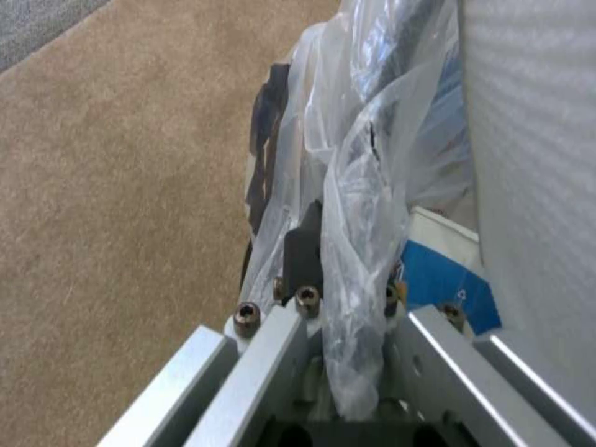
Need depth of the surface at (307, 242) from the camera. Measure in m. About 0.124 m.
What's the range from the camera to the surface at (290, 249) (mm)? About 122 mm.
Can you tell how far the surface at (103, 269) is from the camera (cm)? About 35.7 cm.
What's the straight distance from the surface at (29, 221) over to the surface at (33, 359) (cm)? About 12.7 cm.
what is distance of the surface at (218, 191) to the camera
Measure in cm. About 45.0 cm.
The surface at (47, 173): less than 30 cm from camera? Nope.
